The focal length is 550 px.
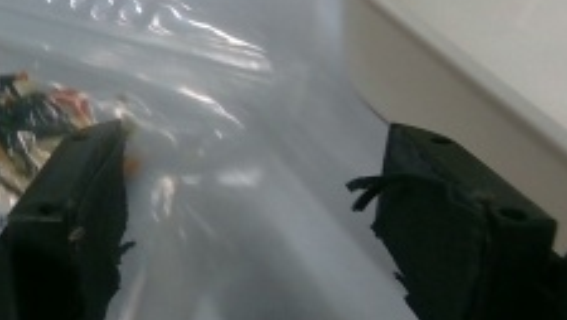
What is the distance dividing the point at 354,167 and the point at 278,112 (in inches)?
1.07

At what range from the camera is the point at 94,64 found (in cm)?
16.8

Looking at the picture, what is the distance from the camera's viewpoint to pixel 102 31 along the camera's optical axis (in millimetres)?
175

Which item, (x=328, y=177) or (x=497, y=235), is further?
(x=328, y=177)

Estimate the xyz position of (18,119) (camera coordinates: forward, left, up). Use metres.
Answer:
(0.151, 0.078, 0.012)

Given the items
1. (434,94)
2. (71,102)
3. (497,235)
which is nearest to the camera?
(497,235)

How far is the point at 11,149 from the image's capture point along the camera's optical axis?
146 millimetres

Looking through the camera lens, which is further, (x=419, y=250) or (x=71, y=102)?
(x=71, y=102)

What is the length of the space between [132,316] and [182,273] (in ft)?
0.054

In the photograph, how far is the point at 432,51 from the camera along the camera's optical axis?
125 mm

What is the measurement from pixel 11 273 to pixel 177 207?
8.6 centimetres

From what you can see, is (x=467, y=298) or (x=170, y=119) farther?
(x=170, y=119)

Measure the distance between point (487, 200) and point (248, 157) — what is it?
0.086 m

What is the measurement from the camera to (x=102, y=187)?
0.272ft

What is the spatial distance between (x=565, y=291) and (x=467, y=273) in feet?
0.037

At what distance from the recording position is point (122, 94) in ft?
0.533

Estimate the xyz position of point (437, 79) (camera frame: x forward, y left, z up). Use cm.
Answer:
(13.2, -3.5, 1.9)

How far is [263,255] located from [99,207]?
0.230 ft

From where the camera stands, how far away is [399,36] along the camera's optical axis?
129 mm

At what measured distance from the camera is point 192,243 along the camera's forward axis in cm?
14.5

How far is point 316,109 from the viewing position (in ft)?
0.540

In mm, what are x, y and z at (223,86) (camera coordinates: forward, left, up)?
(166, 19, 22)

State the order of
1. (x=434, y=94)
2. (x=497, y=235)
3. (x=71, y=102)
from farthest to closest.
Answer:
(x=71, y=102) → (x=434, y=94) → (x=497, y=235)
